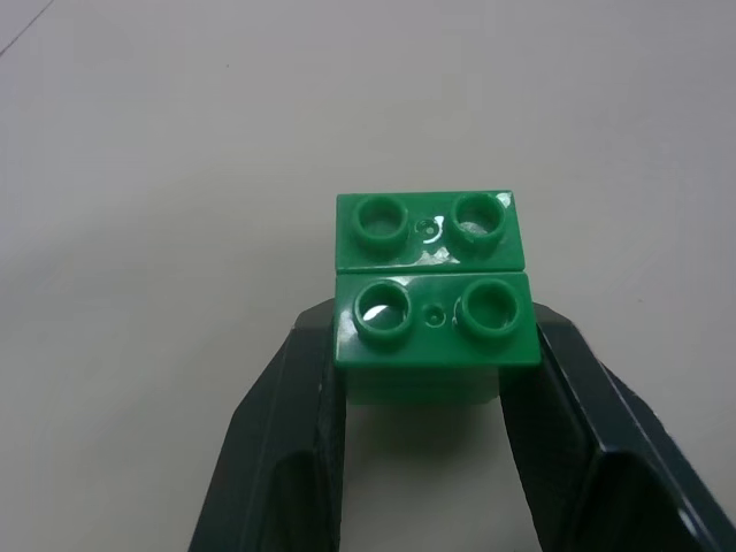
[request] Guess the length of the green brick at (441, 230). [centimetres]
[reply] 3.3 centimetres
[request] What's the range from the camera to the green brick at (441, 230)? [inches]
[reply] 3.3 inches
